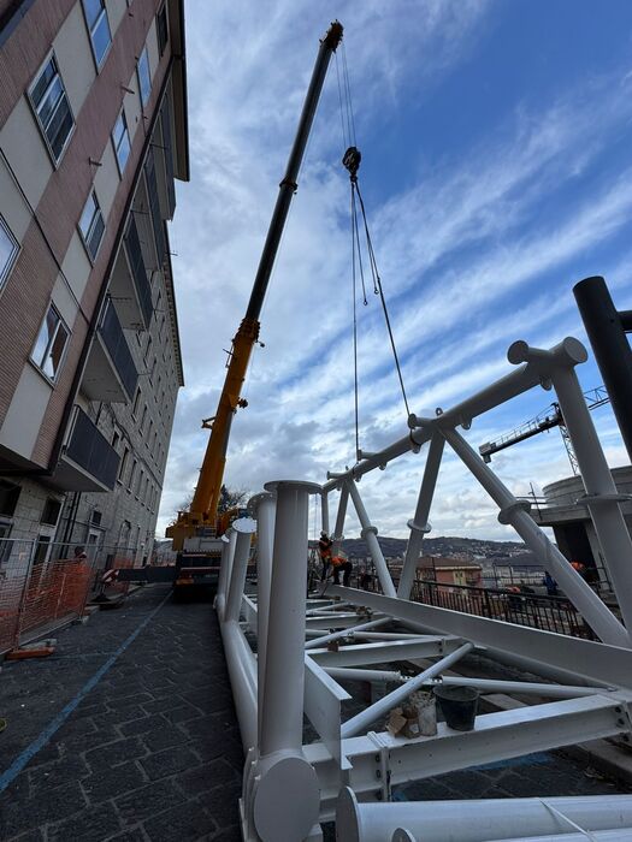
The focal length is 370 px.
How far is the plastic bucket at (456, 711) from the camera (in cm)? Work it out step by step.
Endpoints: (457, 685), (457, 731)
Actual size ≈ 26.8 cm
Apparent size = 731 - 685 = 46 px
Depth = focal length * actual size / apparent size = 370 * 26.8 / 46 = 215.6 cm
